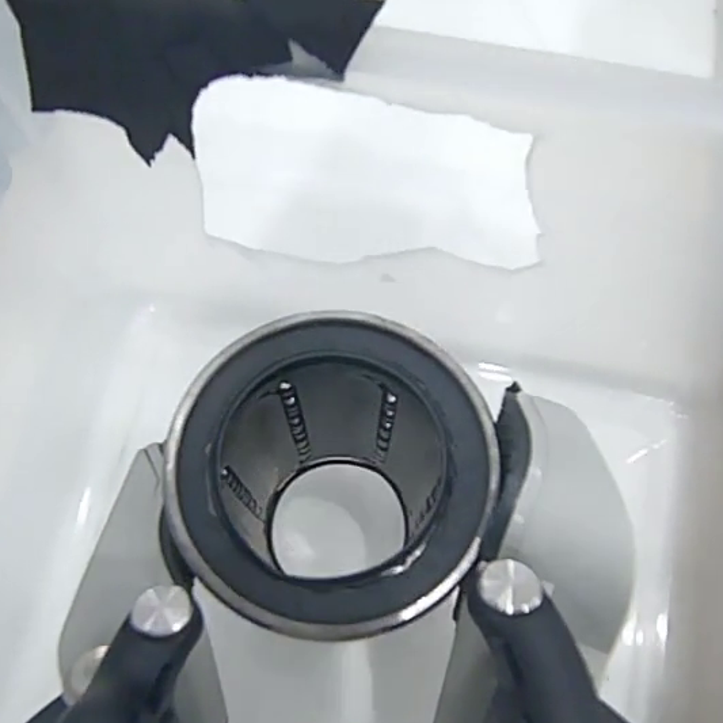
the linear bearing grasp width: 5.4 cm
